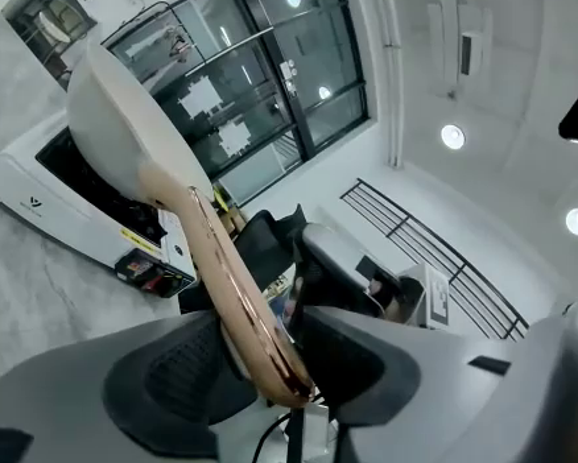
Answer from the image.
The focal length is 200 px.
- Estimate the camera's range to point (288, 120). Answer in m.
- Its depth is about 3.24 m.
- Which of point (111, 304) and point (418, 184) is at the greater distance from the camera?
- Point (418, 184) is the farther one.
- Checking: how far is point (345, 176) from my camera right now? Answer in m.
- Somewhere near 4.49 m.
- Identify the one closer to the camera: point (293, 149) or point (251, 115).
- Pretty sure it's point (251, 115).
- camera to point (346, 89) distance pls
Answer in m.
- 3.46 m, roughly.
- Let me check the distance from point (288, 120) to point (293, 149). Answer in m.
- Straight line: 0.63 m.
